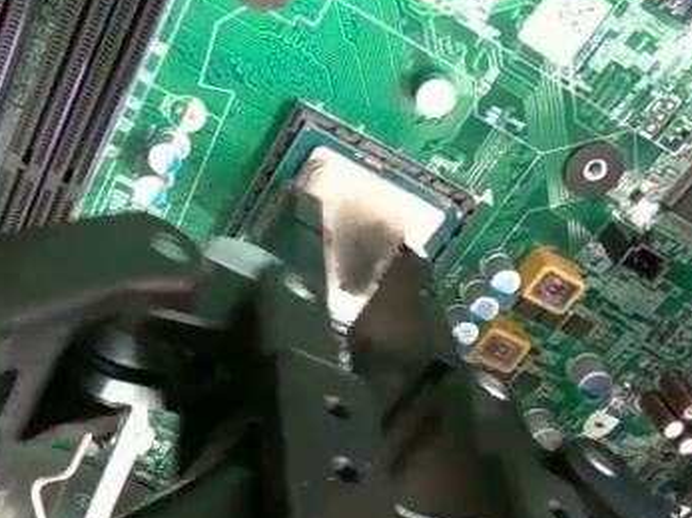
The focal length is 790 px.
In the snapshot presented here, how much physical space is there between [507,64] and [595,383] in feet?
0.25

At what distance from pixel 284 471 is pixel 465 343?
10.0cm

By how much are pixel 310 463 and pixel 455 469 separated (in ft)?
0.11

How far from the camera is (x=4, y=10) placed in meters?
0.14

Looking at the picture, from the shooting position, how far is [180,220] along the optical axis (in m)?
0.16

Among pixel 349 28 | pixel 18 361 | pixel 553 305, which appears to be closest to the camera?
pixel 18 361

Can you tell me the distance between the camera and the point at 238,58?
0.487 ft

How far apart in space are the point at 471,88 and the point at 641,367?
8.2cm

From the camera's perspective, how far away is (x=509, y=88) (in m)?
0.15

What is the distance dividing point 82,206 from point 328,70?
0.190 ft

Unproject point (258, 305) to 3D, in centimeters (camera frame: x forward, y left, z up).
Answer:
(11.0, 1.2, -0.7)

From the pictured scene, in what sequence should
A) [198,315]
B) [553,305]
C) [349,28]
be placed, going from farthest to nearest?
[553,305]
[349,28]
[198,315]

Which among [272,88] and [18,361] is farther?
[272,88]

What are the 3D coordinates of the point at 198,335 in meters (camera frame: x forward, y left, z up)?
(0.108, 0.020, -0.011)

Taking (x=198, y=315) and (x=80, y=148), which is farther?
(x=80, y=148)

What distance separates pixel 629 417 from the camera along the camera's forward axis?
19.6cm

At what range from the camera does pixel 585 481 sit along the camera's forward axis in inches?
4.37

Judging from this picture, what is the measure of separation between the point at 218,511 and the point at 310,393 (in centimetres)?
1.9

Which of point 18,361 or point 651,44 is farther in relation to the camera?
point 651,44

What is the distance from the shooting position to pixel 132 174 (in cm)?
15.9

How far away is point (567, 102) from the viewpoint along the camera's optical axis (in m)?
0.16

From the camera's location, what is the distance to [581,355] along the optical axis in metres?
0.18

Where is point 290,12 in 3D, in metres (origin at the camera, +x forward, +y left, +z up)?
(0.145, 0.010, 0.044)
